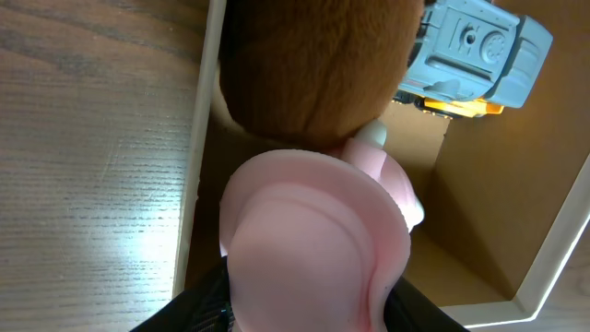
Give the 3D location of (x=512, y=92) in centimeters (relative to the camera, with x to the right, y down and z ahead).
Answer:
(10.8, -3.7, 14.8)

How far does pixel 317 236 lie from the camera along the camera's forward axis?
0.08m

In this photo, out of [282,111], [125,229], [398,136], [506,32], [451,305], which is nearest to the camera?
[282,111]

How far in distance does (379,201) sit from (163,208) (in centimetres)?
15.0

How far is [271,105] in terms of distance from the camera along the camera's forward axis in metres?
0.11

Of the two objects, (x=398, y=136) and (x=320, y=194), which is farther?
(x=398, y=136)

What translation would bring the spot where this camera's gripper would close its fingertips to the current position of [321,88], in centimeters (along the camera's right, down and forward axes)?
(1.0, -6.1, 1.1)

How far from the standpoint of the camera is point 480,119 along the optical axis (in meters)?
0.20

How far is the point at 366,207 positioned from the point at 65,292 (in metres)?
0.20

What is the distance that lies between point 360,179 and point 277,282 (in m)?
0.04

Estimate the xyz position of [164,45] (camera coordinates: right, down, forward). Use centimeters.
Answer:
(-6.9, -6.3, 15.5)

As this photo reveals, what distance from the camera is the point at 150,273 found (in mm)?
197

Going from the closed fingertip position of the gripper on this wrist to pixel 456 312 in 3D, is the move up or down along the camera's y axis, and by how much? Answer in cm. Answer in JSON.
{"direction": "down", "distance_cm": 4.3}

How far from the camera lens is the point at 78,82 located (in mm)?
149

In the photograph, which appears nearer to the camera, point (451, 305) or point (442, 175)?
point (451, 305)

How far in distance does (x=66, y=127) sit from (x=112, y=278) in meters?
0.10

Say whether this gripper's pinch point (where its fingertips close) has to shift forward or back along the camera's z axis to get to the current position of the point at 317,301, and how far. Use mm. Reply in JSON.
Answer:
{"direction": "back", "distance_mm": 19}

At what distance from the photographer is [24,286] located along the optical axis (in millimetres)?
174

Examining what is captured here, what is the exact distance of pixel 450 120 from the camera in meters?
0.22

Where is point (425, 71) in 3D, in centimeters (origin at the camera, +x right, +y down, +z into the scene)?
(5.7, -4.2, 13.1)

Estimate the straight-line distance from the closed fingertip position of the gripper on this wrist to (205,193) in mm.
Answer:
109

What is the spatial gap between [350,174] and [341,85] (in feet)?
0.14

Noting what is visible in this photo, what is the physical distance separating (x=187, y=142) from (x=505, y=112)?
19.5 cm

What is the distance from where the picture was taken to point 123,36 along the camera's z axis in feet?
0.49

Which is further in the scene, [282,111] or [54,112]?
[54,112]

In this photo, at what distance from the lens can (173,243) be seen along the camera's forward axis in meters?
0.19

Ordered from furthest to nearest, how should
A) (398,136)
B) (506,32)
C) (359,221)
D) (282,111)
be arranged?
1. (398,136)
2. (506,32)
3. (282,111)
4. (359,221)
